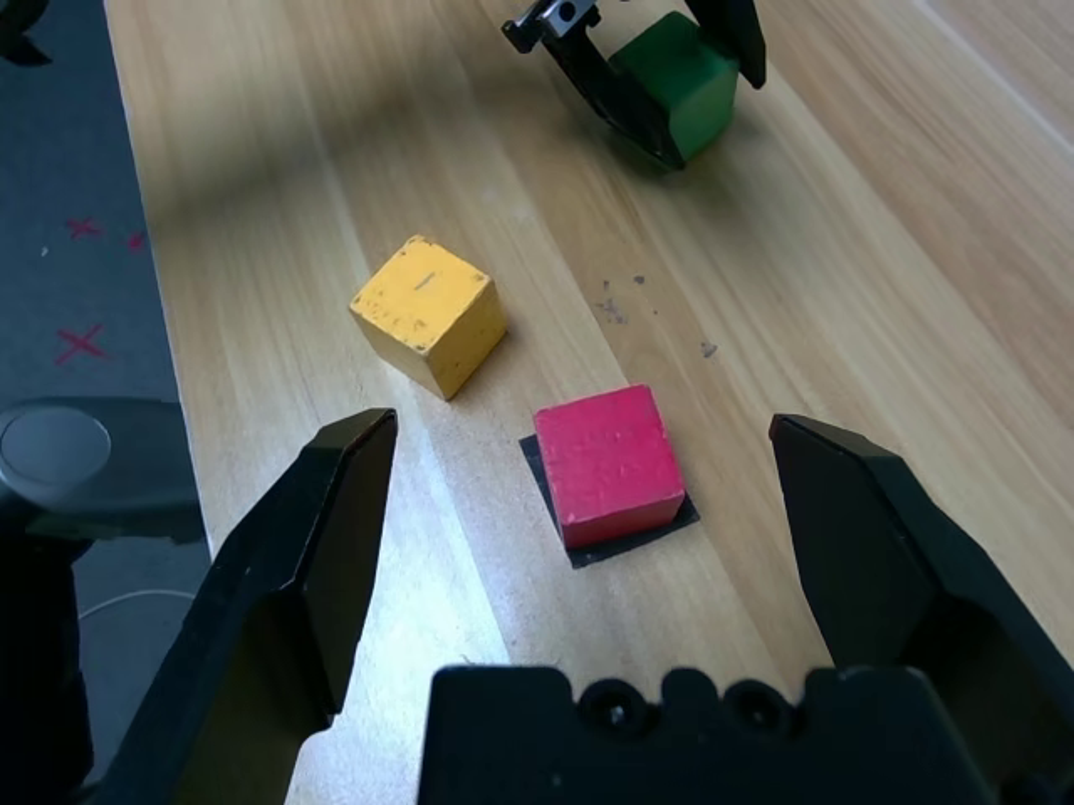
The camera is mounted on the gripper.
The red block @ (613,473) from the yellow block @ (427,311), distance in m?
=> about 0.092 m
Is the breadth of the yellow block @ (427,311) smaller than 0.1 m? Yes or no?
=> yes
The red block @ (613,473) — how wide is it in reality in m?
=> about 0.040 m
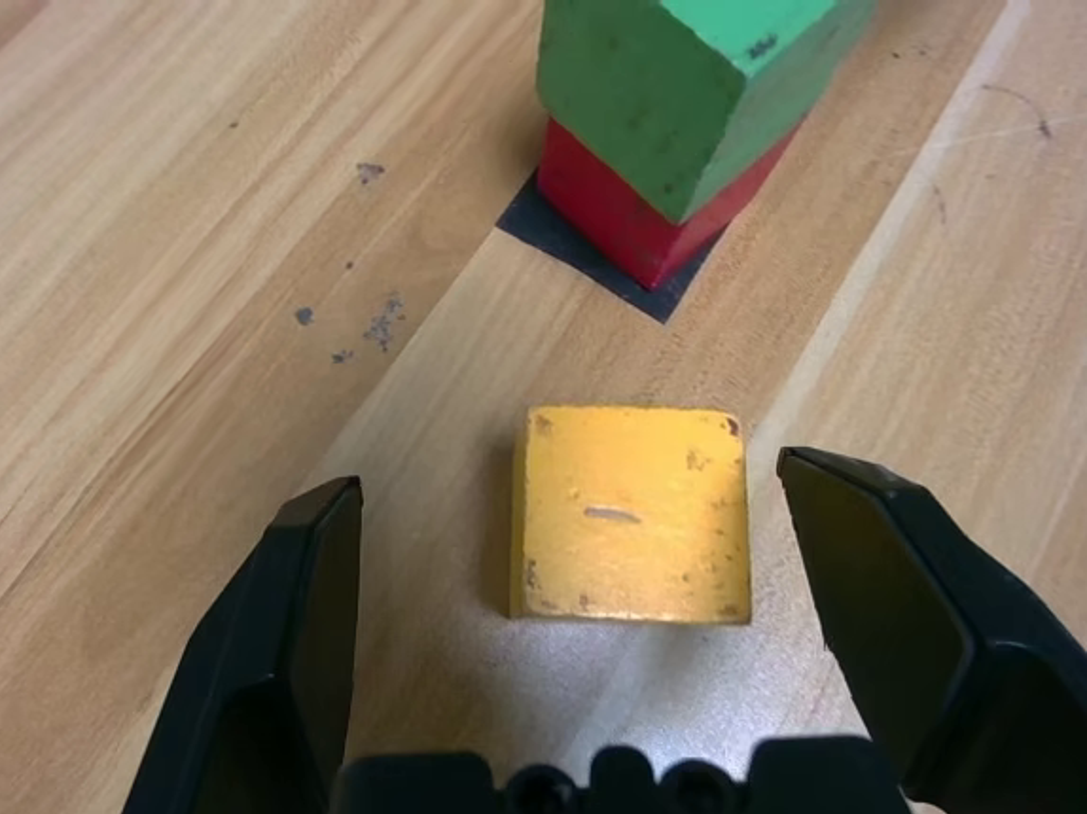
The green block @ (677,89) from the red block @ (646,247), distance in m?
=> about 0.047 m
